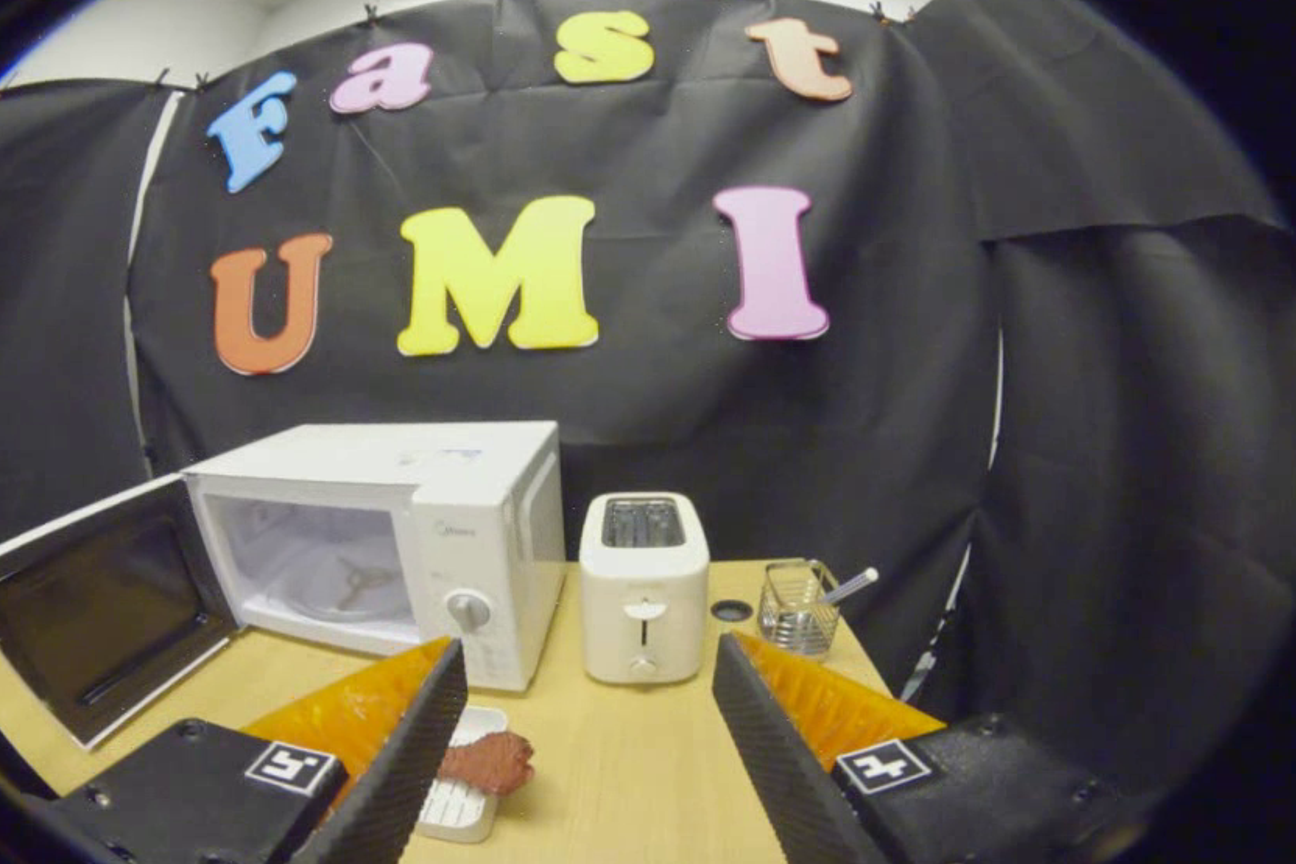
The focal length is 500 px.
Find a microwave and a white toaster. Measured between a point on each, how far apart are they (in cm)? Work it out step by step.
Microwave: pixel (413, 559), depth ≈ 46.4 cm
White toaster: pixel (640, 551), depth ≈ 46.9 cm
Difference across the image ≈ 22.2 cm
Depth difference = 46.9 − 46.4 = 0.5 cm
Total distance = √(difference across the image² + depth difference²) = √(22.2² + 0.5²) = 22.2 cm
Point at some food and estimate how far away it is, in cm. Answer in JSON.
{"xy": [488, 766], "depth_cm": 27.9}
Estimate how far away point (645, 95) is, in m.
0.723
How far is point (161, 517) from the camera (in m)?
0.430
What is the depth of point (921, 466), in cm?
75.6
